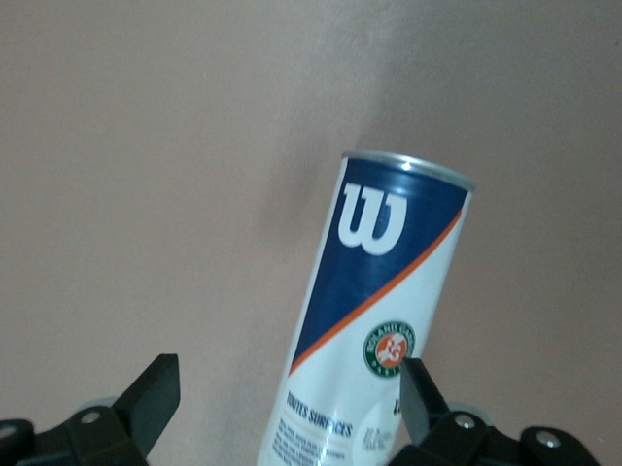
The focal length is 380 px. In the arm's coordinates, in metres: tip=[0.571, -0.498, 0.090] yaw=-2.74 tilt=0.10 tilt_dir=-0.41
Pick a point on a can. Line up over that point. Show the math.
Can: at (398, 206)
Going straight down, the gripper lands at: (298, 354)
Gap right in the image ≈ 0.051 m
Gap up in the image ≈ 0.076 m
Image right, in the arm's axes = (cos(yaw), sin(yaw)) = (cos(-2.74), sin(-2.74)) = (-0.920, -0.391)
Image up, in the arm's axes = (-sin(yaw), cos(yaw)) = (0.391, -0.920)
Move = gap right × image right + gap up × image up = 0.051 × (-0.920, -0.391) + 0.076 × (0.391, -0.920) = (-0.017, -0.090) m
Goal = tip + move = (0.571, -0.498) + (-0.017, -0.090) = (0.554, -0.588) m
Length of the move = √((-0.017)² + (-0.090)²) = 0.092 m
Lined up before moving (within 0.02 m)? 0.092 ≥ 0.02, so no
